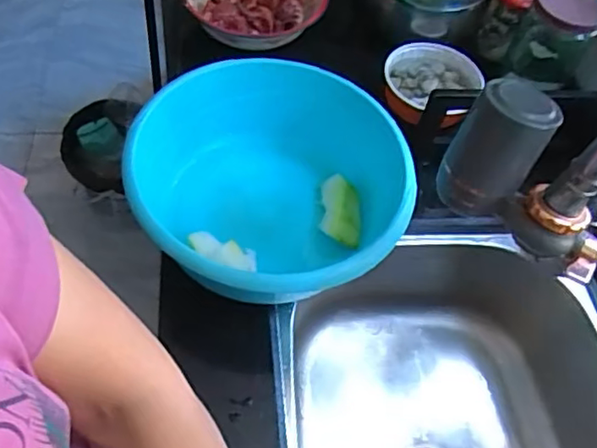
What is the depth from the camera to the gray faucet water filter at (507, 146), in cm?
48.5
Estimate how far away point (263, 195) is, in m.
0.640
